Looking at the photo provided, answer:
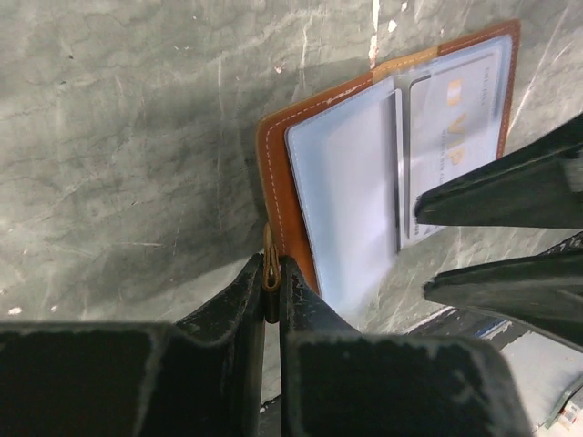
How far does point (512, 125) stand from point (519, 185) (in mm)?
123

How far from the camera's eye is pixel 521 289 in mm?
100

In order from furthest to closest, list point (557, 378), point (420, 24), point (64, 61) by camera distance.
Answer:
point (557, 378)
point (420, 24)
point (64, 61)

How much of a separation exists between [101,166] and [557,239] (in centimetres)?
38.2

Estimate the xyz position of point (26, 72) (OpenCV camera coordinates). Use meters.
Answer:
(-0.071, -0.040, 0.094)

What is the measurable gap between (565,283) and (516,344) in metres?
0.385

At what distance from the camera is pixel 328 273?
0.528ft

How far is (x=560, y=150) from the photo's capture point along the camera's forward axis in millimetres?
108

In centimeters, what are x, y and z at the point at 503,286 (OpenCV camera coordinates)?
(6.1, 1.9, 10.1)

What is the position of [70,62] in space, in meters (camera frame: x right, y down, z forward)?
(-0.061, -0.044, 0.098)

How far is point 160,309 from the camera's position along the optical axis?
0.485ft

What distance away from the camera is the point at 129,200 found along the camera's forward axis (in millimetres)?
122

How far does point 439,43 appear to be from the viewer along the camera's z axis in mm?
160

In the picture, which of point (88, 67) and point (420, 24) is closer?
point (88, 67)

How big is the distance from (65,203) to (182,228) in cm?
4.0

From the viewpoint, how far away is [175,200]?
0.428 ft

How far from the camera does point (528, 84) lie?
207 mm

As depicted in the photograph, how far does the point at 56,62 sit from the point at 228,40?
0.050m

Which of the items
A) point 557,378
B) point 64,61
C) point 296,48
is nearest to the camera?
point 64,61

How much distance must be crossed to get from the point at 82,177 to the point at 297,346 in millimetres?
106

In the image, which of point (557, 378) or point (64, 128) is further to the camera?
point (557, 378)

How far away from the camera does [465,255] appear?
255 millimetres

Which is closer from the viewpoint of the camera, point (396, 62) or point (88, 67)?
point (88, 67)
